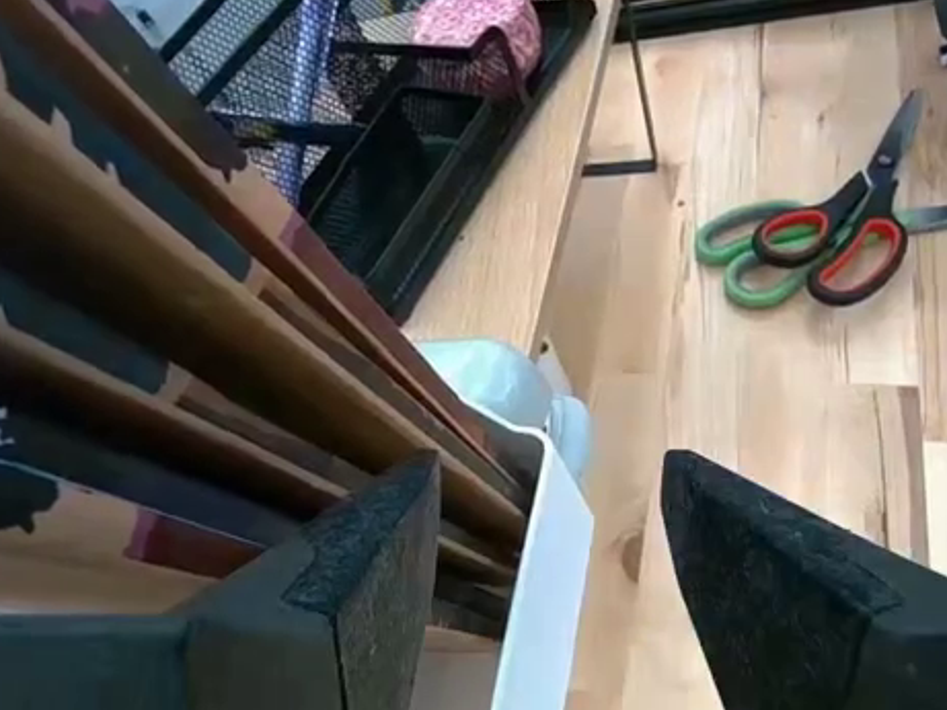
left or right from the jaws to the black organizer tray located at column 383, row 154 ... left
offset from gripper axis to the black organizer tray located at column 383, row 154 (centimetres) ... 6.5 left; 4.2 up
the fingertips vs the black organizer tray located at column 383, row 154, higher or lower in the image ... lower
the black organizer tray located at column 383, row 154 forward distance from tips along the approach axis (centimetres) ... 23.2
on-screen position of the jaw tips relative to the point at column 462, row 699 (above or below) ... above
